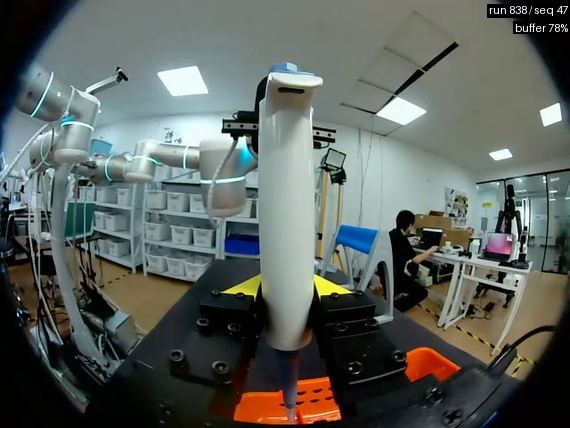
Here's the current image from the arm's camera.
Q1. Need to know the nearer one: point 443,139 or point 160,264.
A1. Point 160,264

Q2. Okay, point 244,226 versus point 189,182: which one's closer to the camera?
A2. Point 189,182

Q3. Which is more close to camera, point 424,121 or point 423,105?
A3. Point 423,105

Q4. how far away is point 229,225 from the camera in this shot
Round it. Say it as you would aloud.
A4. Nine feet

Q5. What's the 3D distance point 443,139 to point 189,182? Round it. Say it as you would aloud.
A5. Fourteen feet

